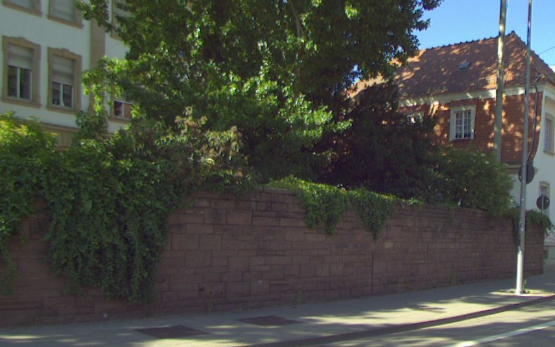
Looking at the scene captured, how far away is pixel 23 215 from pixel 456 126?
23038 mm

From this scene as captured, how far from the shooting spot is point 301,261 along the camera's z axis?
13829 mm

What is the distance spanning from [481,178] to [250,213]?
35.6 ft

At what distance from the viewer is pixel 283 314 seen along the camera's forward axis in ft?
39.0

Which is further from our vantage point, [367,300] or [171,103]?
[171,103]

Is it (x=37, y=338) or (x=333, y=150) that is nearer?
(x=37, y=338)

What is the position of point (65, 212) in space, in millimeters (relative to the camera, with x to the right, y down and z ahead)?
(-3298, 601, 10375)

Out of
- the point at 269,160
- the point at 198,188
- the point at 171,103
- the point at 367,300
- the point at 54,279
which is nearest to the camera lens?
the point at 54,279

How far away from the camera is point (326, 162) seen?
17417 millimetres

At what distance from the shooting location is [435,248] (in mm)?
18353

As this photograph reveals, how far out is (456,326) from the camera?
1163 centimetres

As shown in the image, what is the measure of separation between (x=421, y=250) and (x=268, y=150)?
5.00 metres

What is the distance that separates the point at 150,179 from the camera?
11.3 meters

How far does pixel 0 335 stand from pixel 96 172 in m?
2.84

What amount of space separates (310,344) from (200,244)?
322cm

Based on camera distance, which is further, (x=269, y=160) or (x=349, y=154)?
(x=349, y=154)

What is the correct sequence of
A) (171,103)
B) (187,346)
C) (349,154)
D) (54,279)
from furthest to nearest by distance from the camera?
(349,154)
(171,103)
(54,279)
(187,346)

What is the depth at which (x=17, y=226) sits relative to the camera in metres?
10.0

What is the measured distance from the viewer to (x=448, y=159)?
21725 millimetres

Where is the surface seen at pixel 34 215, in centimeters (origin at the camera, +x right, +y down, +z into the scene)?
(-364, 62, 1000)

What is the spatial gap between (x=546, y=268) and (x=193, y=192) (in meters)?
20.5

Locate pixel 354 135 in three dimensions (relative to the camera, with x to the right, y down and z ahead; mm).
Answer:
(2292, -1057, 18931)

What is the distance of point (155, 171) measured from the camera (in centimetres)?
1132
